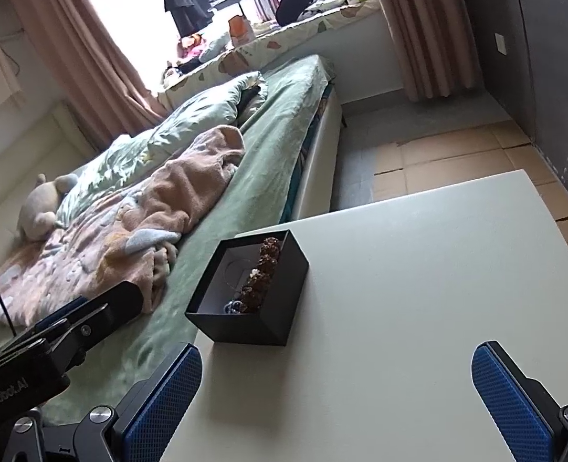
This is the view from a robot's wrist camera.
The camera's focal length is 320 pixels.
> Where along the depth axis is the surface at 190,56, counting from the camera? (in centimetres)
227.0 cm
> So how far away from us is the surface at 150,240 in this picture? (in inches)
21.2 in
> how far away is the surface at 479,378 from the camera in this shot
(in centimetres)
8.8 cm
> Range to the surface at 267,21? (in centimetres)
212.6 cm
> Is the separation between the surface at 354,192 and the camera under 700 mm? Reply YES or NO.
NO
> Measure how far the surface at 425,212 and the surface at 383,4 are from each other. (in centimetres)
137.1 cm
